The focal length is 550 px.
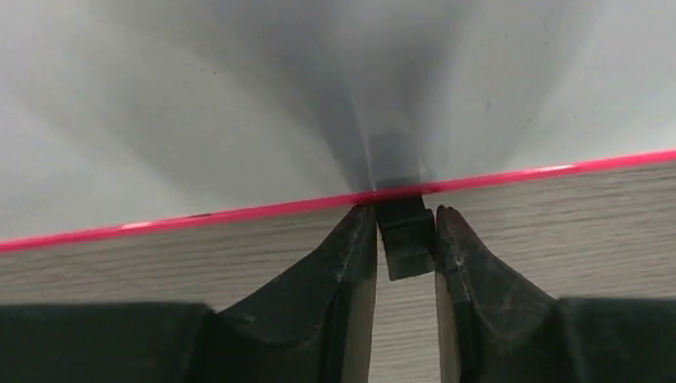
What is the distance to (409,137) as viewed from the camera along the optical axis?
0.502ft

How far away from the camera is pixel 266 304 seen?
86 mm

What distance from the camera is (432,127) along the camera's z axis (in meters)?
0.151

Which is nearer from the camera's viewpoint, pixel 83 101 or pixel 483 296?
pixel 483 296

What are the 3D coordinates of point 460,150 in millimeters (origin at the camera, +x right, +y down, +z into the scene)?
(35, -12, 154)

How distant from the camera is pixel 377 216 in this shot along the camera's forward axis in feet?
0.494

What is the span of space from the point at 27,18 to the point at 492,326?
136mm

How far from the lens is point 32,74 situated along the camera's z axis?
150 mm

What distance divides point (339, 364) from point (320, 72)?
8.8 centimetres

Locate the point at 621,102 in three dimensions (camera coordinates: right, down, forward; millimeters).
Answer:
(80, -25, 145)

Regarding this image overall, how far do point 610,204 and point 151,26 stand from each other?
0.144 meters

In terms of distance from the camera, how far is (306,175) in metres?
0.161

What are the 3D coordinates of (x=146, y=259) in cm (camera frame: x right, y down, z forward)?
(-5.7, 2.0, 17.7)

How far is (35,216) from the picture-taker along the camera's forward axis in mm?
168

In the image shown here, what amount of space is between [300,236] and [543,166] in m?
0.076

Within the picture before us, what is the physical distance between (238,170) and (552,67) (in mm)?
91

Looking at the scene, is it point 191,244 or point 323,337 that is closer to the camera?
point 323,337

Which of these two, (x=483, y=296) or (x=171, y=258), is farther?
(x=171, y=258)

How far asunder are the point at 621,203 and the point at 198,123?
13.1 centimetres

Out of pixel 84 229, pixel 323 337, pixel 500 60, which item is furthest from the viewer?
pixel 84 229

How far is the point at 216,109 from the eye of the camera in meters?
0.152

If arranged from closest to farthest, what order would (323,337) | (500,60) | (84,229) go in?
(323,337), (500,60), (84,229)

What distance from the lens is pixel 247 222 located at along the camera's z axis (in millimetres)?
170
